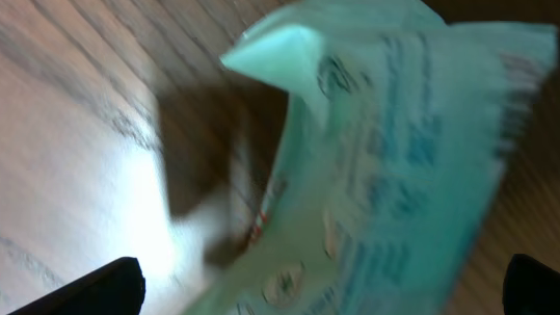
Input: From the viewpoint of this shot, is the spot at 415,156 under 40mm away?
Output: no
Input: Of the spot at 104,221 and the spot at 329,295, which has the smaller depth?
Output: the spot at 329,295
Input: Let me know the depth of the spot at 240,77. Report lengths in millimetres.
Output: 99mm
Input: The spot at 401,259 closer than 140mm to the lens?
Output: yes
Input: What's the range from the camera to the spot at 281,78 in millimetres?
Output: 67mm
